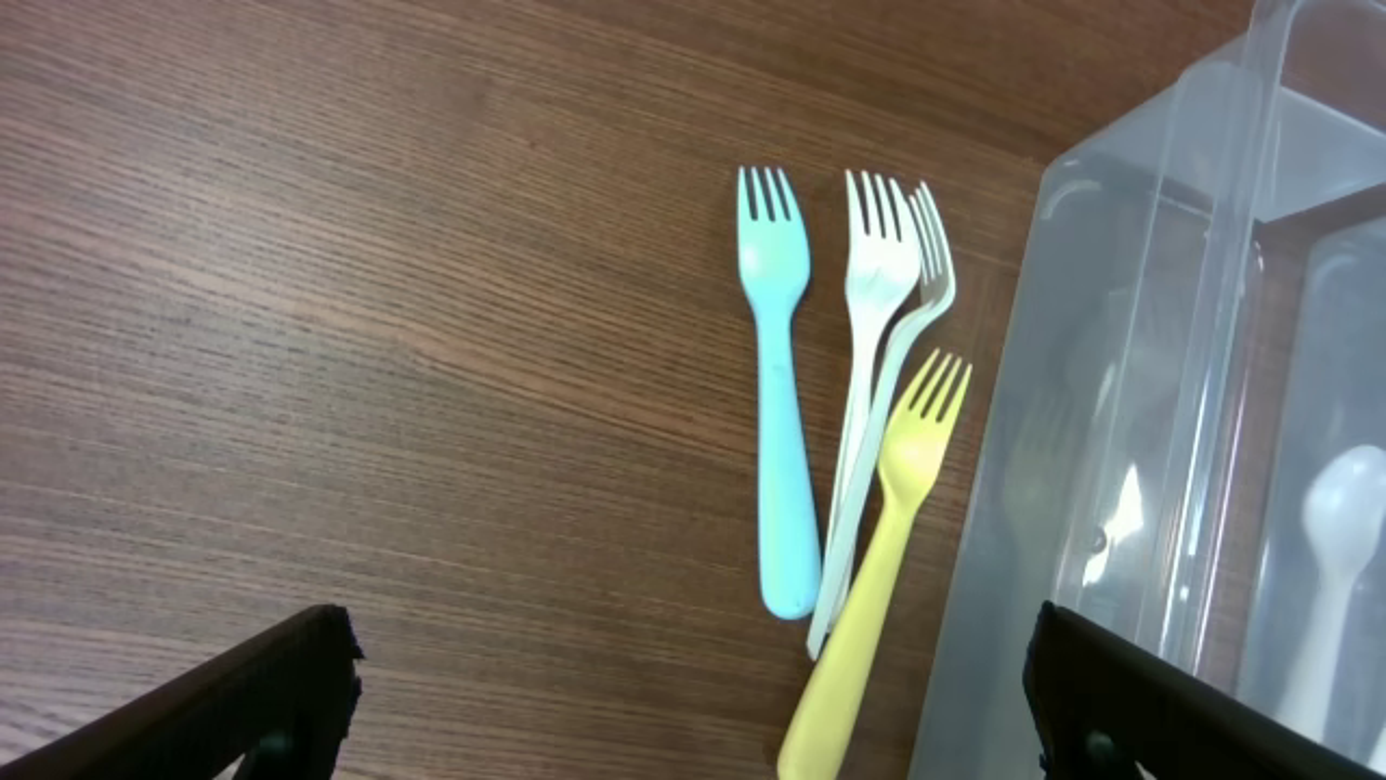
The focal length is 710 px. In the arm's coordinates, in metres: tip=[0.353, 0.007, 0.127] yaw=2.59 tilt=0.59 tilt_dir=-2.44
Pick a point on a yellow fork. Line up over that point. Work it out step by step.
Yellow fork: at (925, 410)
Spot straight below the gripper: (602, 535)
Gap right in the image ≈ 0.116 m
Gap up in the image ≈ 0.043 m
Image right, in the arm's axes = (cos(yaw), sin(yaw)) = (cos(2.59), sin(2.59)) = (-0.852, 0.524)
Image up, in the arm's axes = (-sin(yaw), cos(yaw)) = (-0.524, -0.852)
Move = gap right × image right + gap up × image up = 0.116 × (-0.852, 0.524) + 0.043 × (-0.524, -0.852) = (-0.121, 0.024) m
New position = tip + move = (0.353, 0.007) + (-0.121, 0.024) = (0.232, 0.031) m
Distance to move = √((-0.121)² + 0.024²) = 0.123 m
Lined up before the move (within 0.02 m)? 0.123 ≥ 0.02, so no
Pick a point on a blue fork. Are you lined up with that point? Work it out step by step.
Blue fork: at (772, 239)
Spot straight below the gripper: (602, 535)
Gap right in the image ≈ 0.054 m
Gap up in the image ≈ 0.100 m
Image right, in the arm's axes = (cos(yaw), sin(yaw)) = (cos(2.59), sin(2.59)) = (-0.852, 0.524)
Image up, in the arm's axes = (-sin(yaw), cos(yaw)) = (-0.524, -0.852)
Move = gap right × image right + gap up × image up = 0.054 × (-0.852, 0.524) + 0.100 × (-0.524, -0.852) = (-0.098, -0.057) m
New position = tip + move = (0.353, 0.007) + (-0.098, -0.057) = (0.255, -0.050) m
Distance to move = √((-0.098)² + (-0.057)²) = 0.113 m
Lined up (within 0.02 m)? 0.113 ≥ 0.02, so no
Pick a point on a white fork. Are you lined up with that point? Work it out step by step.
White fork: at (936, 258)
Spot straight below the gripper: (602, 535)
Gap right in the image ≈ 0.115 m
Gap up in the image ≈ 0.098 m
Image right, in the arm's axes = (cos(yaw), sin(yaw)) = (cos(2.59), sin(2.59)) = (-0.852, 0.524)
Image up, in the arm's axes = (-sin(yaw), cos(yaw)) = (-0.524, -0.852)
Move = gap right × image right + gap up × image up = 0.115 × (-0.852, 0.524) + 0.098 × (-0.524, -0.852) = (-0.149, -0.023) m
New position = tip + move = (0.353, 0.007) + (-0.149, -0.023) = (0.204, -0.016) m
Distance to move = √((-0.149)² + (-0.023)²) = 0.151 m
Lined up (within 0.02 m)? 0.151 ≥ 0.02, so no
